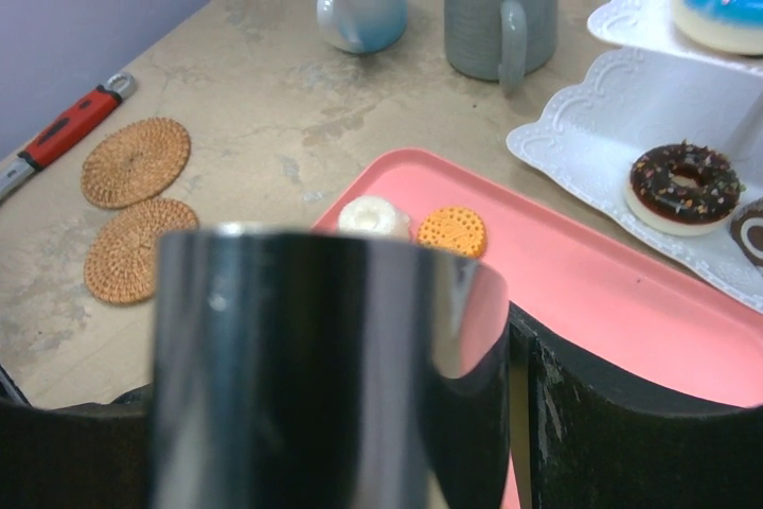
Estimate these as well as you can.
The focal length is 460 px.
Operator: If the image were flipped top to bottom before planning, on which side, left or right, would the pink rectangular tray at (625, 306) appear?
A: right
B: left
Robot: A
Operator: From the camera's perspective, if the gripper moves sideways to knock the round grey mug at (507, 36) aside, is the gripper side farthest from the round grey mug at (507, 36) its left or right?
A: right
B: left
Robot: B
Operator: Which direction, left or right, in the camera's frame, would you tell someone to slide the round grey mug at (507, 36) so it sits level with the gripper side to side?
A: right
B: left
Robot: B
